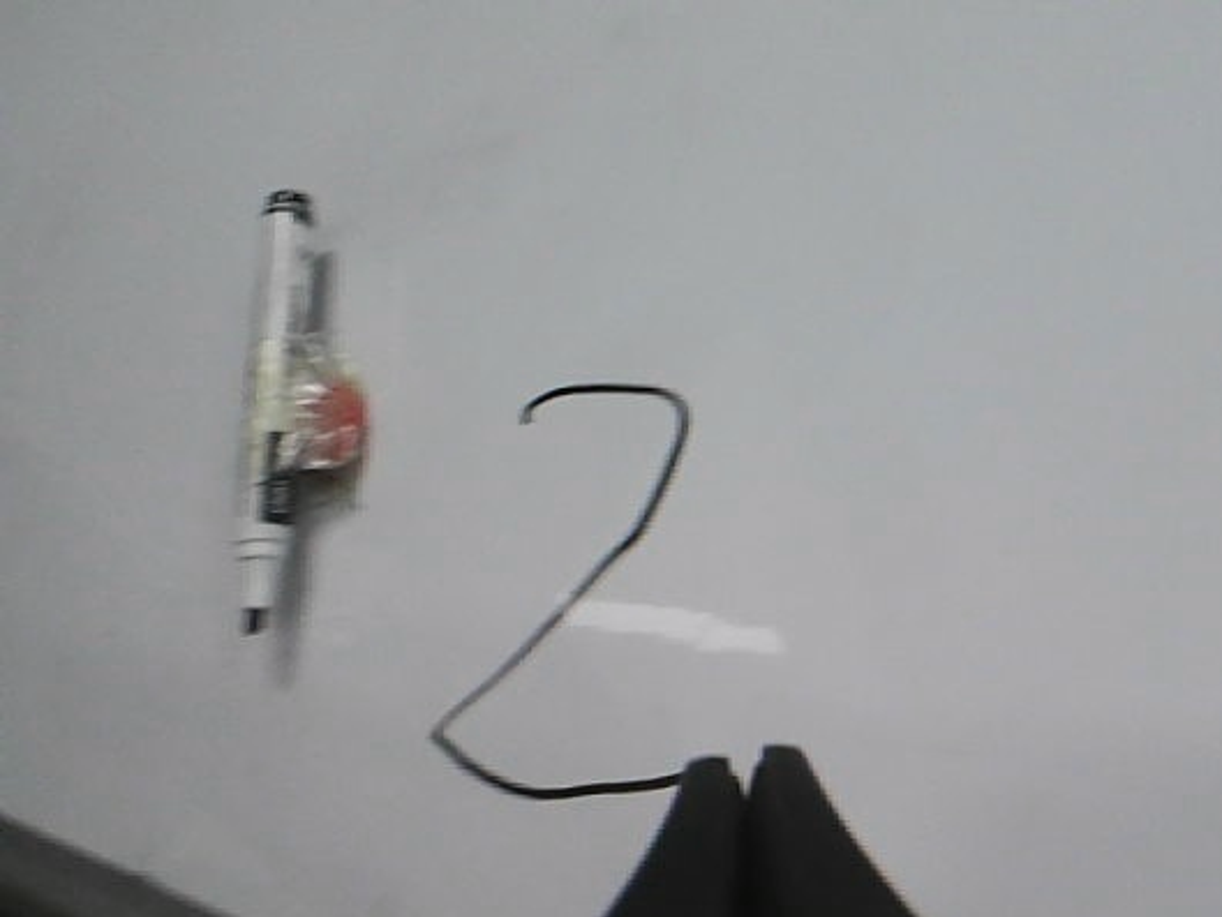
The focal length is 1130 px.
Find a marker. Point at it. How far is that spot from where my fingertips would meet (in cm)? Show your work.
Where the fingertips would meet: pixel (755, 837), depth ≈ 11.7 cm
Marker: pixel (269, 474), depth ≈ 33.8 cm
Forward = object depth − fingertip depth = 33.8 − 11.7 = 22.1 cm
Right of the fingertips ≈ -14.3 cm
Down from the fingertips ≈ -4.8 cm
Total distance = √(forward² + right² + down²) = √(22.1² + (-14.3)² + (-4.8)²) = 26.8 cm
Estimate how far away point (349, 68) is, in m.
0.390
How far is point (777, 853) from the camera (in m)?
0.091
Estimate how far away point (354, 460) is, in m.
0.353
